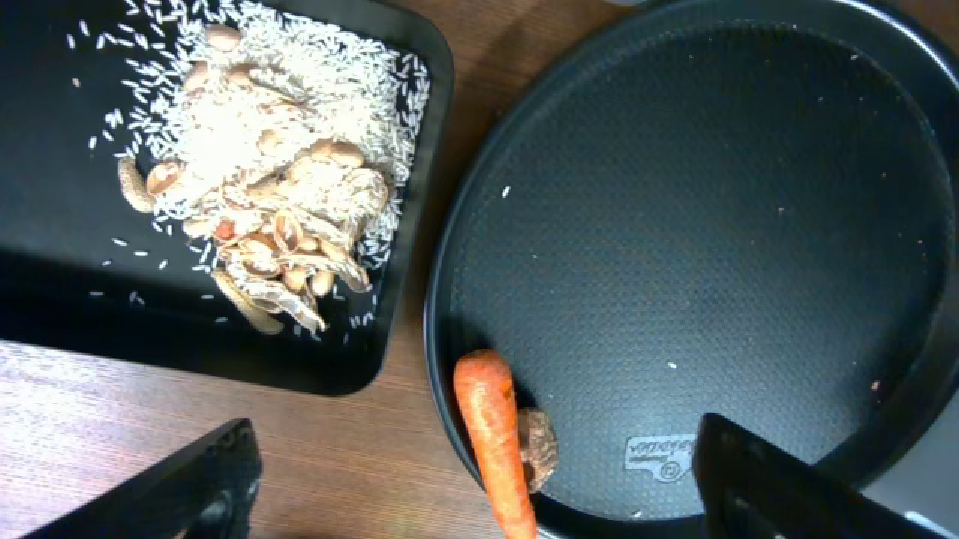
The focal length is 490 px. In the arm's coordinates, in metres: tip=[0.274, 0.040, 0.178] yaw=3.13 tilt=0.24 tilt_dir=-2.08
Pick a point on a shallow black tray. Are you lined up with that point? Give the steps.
Shallow black tray: pixel (65, 210)
Where the gripper would land: (441, 256)
Gap right in the image ≈ -0.190 m
Gap up in the image ≈ 0.025 m
Image right, in the arm's axes = (cos(yaw), sin(yaw)) = (cos(3.13), sin(3.13)) = (-1.000, 0.012)
Image up, in the arm's axes = (-sin(yaw), cos(yaw)) = (-0.012, -1.000)
Move = gap right × image right + gap up × image up = -0.190 × (-1.000, 0.012) + 0.025 × (-0.012, -1.000) = (0.190, -0.027) m
New position = tip + move = (0.274, 0.040) + (0.190, -0.027) = (0.464, 0.013) m
Distance to move = √(0.190² + (-0.027)²) = 0.192 m
Lined up (within 0.02 m)? 0.192 ≥ 0.02, so no
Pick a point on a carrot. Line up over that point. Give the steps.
Carrot: pixel (481, 375)
Where the gripper would land: (441, 256)
Gap right in the image ≈ 0.021 m
Gap up in the image ≈ -0.064 m
Image right, in the arm's axes = (cos(yaw), sin(yaw)) = (cos(3.13), sin(3.13)) = (-1.000, 0.012)
Image up, in the arm's axes = (-sin(yaw), cos(yaw)) = (-0.012, -1.000)
Move = gap right × image right + gap up × image up = 0.021 × (-1.000, 0.012) + (-0.064) × (-0.012, -1.000) = (-0.020, 0.064) m
New position = tip + move = (0.274, 0.040) + (-0.020, 0.064) = (0.254, 0.104) m
Distance to move = √((-0.020)² + 0.064²) = 0.067 m
Lined up to begin with (within 0.02 m)? 0.067 ≥ 0.02, so no
